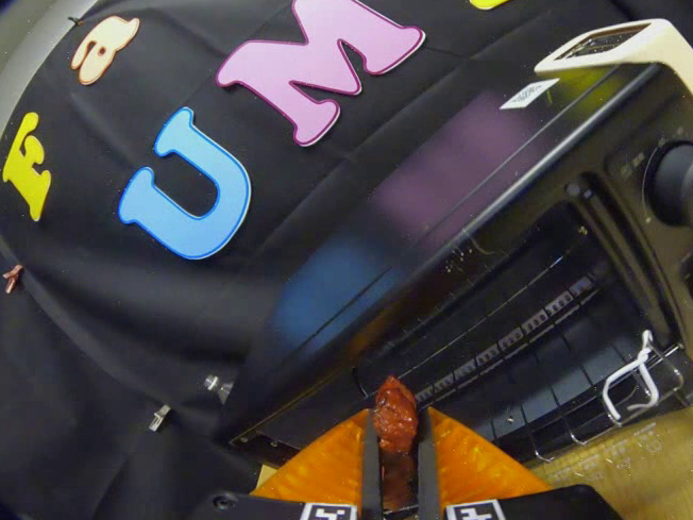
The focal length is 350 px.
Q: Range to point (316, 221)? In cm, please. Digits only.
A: 71.6
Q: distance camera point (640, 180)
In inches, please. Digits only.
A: 3.4
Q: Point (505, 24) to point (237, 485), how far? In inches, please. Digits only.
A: 60.0
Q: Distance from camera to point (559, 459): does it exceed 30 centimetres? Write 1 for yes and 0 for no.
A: 0
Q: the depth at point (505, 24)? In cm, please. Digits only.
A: 52.6
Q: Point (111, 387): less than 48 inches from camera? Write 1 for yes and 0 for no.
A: 1
